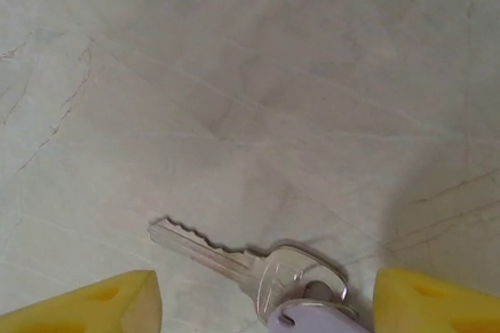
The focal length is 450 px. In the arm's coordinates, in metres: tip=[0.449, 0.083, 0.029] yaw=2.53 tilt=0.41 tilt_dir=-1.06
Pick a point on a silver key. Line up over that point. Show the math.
Silver key: pixel (277, 276)
Spot straight below the gripper: (289, 250)
Gap right in the picture ≈ -0.004 m
Gap up in the picture ≈ -0.008 m
Picture right, in the arm's axes = (cos(yaw), sin(yaw)) = (cos(2.53), sin(2.53)) = (-0.819, 0.574)
Picture up, in the arm's axes = (-sin(yaw), cos(yaw)) = (-0.574, -0.819)
Move = gap right * picture right + gap up * picture up = -0.004 * (-0.819, 0.574) + (-0.008) * (-0.574, -0.819) = (0.008, 0.004) m
New position = tip + move = (0.449, 0.083) + (0.008, 0.004) = (0.457, 0.087) m
Length of the move = sqrt(0.008^2 + 0.004^2) = 0.009 m
Already lined up (within 0.02 m)? 0.009 < 0.02, so yes
